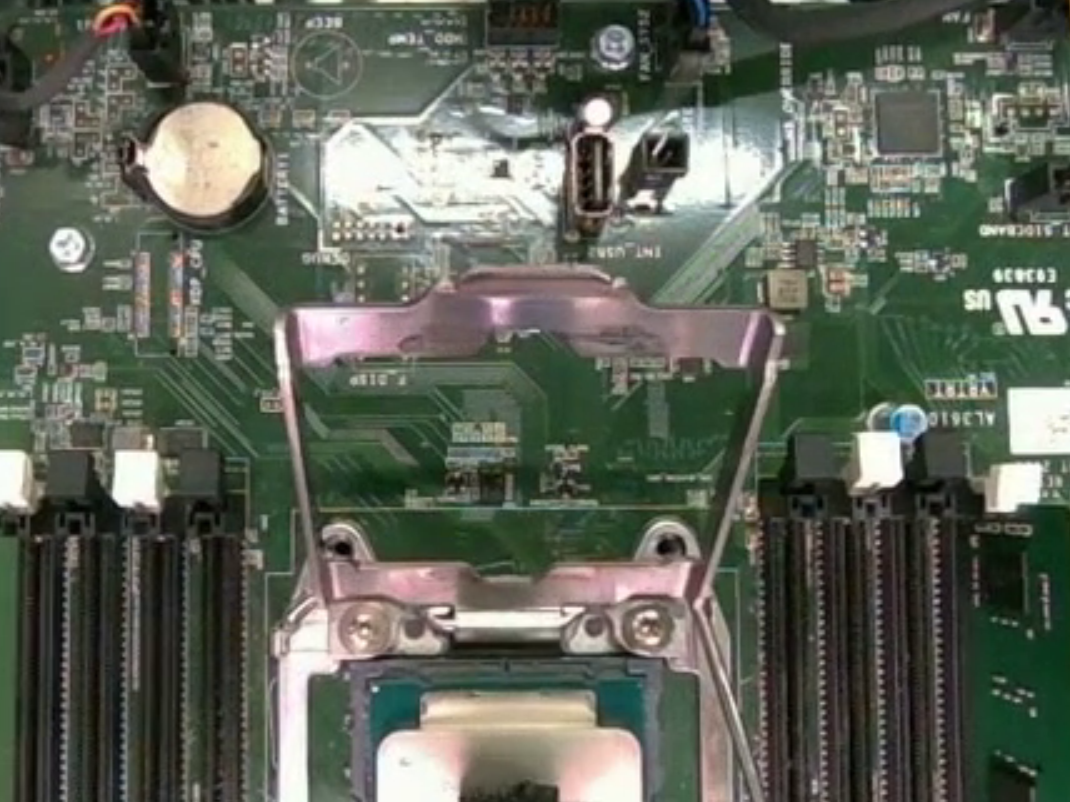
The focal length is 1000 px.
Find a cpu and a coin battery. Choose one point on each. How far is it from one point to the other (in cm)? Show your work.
Cpu: pixel (438, 778), depth ≈ 15.9 cm
Coin battery: pixel (203, 163), depth ≈ 16.7 cm
Offset in the image plane ≈ 10.8 cm
Depth offset = 16.7 − 15.9 = 0.8 cm
Distance = √(offset in the image plane² + depth offset²) = √(10.8² + 0.8²) = 10.8 cm
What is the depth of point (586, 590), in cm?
16.5
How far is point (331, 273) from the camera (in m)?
0.17
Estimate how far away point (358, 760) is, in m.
0.16
